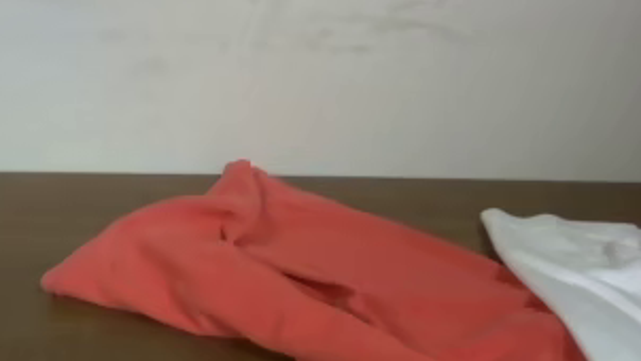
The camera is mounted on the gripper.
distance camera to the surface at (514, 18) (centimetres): 60.5
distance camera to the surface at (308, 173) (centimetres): 64.0
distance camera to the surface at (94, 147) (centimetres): 60.9
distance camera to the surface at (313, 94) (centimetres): 61.2
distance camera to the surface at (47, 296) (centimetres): 42.7
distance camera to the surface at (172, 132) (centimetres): 61.2
